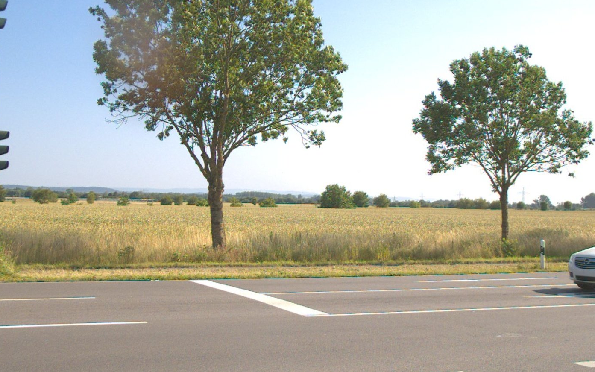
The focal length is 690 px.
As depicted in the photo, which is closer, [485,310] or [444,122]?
[485,310]

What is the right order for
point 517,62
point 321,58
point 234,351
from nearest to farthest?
point 234,351 → point 321,58 → point 517,62

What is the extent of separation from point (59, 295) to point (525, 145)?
95.2 ft

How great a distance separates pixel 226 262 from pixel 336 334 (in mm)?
17680

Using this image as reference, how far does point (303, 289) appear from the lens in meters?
15.0

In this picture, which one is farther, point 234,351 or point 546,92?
point 546,92

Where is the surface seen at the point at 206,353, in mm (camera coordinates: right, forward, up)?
(-1015, 7576, -1777)

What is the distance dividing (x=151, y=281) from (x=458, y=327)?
926 centimetres

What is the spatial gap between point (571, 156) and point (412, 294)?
2354 centimetres

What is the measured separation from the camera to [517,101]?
1265 inches

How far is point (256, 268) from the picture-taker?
75.5 ft

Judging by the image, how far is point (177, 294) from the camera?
13471 mm

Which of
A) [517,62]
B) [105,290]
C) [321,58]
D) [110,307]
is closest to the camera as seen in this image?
[110,307]

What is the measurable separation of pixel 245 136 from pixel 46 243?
9.33 meters

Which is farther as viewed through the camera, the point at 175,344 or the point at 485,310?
the point at 485,310

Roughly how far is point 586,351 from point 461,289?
23.2ft

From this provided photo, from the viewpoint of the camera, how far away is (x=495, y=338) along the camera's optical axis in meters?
9.11

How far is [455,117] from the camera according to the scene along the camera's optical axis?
33192 mm

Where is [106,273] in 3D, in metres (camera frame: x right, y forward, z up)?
(-5.74, 20.41, -2.50)

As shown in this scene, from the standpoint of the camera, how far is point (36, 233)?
27.5m

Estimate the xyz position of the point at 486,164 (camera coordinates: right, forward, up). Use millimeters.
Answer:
(9612, 35583, 1017)

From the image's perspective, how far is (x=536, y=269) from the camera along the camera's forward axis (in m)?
23.0

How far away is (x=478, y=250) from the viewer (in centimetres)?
3292
